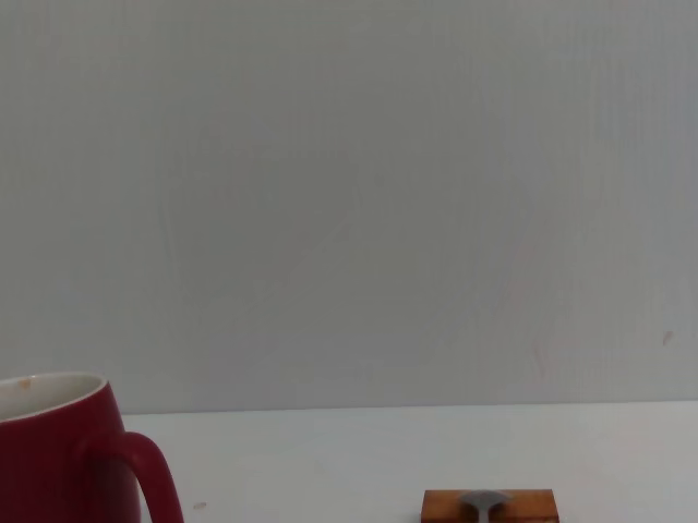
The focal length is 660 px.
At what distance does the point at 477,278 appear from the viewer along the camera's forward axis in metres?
0.48

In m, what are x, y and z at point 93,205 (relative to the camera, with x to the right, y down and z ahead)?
(-0.197, -0.043, 0.497)

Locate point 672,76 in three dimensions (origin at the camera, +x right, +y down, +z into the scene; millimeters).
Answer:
(206, -122, 436)

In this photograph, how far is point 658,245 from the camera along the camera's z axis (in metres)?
0.47

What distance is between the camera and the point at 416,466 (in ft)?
1.38

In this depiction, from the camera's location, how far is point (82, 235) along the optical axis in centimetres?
50.4

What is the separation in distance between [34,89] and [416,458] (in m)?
0.37

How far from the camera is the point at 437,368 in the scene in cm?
50.2

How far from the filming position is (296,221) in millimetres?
486

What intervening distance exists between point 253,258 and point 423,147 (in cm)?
15.0

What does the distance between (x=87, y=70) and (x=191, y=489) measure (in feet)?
0.98

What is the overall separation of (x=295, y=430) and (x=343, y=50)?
27.3 centimetres

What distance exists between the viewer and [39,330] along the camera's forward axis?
52.7 cm

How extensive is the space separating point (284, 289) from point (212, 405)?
11.6 cm

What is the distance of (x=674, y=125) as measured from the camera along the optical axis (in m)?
0.44

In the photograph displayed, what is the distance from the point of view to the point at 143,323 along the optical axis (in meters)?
0.52

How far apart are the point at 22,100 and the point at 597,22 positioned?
40.0 cm

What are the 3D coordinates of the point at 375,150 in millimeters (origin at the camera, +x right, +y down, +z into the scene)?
(14, -80, 468)
